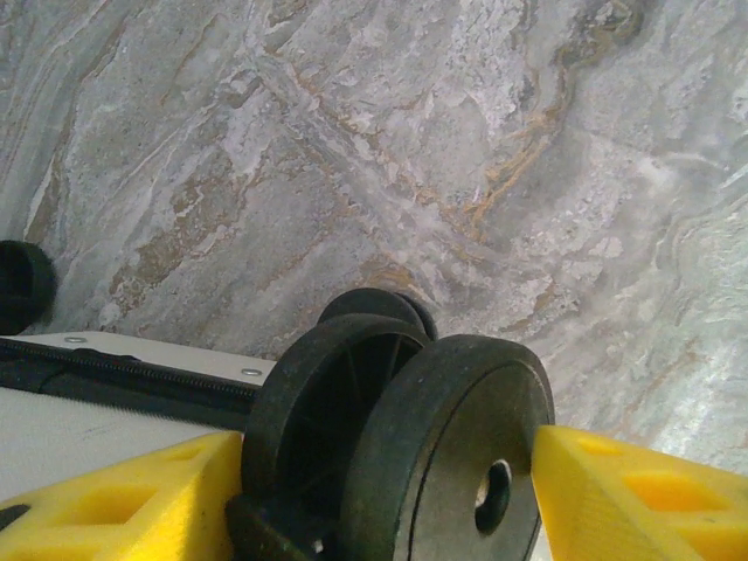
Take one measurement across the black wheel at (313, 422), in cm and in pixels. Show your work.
Actual size ≈ 4.1 cm
Edges: (276, 495), (370, 314)
Size in the image = √((370 - 276)² + (495 - 314)²) = 204 px
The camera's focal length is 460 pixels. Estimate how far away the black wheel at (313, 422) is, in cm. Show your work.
Depth = focal length · actual size / size in the image = 460 · 4.1 / 204 = 9.2 cm
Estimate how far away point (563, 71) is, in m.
0.251
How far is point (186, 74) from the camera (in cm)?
28.9
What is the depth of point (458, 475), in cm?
7.8
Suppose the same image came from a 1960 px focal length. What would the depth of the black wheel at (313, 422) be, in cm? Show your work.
Depth = focal length · actual size / size in the image = 1960 · 4.1 / 204 = 39.4 cm
